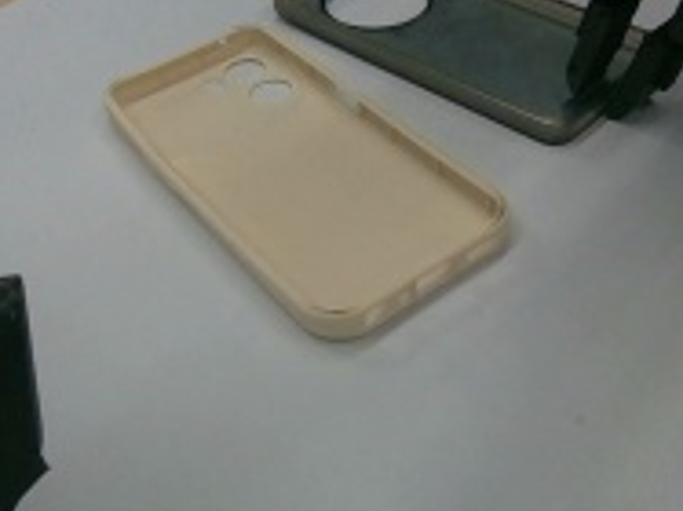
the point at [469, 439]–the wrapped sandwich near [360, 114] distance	not in frame
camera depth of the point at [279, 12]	38.4 cm
